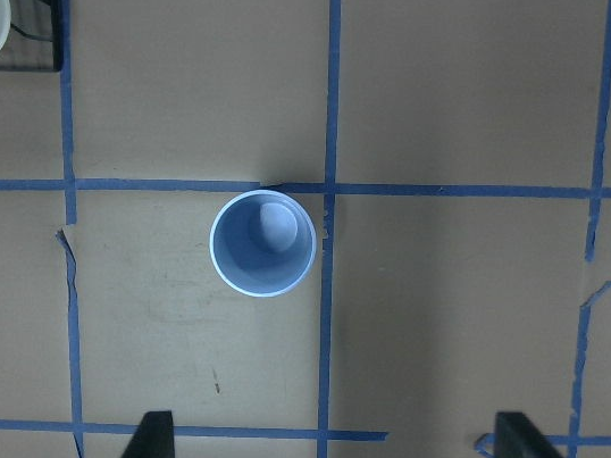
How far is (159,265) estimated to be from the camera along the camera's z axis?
1.618 feet

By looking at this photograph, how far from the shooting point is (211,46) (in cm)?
47.1

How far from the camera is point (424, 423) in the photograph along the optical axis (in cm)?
51.2

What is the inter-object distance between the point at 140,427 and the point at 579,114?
476 mm

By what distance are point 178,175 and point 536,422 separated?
414 millimetres

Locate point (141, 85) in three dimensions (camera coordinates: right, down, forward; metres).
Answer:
(-0.149, -0.130, 0.474)

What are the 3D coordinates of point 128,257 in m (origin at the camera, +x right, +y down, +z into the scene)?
(-0.167, 0.027, 0.492)

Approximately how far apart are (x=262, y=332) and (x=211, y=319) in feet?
0.17

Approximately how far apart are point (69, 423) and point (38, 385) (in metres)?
0.05

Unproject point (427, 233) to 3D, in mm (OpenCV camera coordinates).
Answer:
(113, 4, 491)

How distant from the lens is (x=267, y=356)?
19.83 inches

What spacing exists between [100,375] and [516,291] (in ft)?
1.33

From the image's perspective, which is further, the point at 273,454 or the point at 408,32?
the point at 273,454

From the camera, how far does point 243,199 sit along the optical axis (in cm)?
41.4

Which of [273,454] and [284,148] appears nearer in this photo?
[284,148]

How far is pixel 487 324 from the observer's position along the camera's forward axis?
501 millimetres

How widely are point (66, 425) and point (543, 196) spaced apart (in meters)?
0.51

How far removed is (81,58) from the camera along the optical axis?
471mm

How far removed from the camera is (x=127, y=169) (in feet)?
1.58

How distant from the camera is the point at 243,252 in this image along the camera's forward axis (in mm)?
465
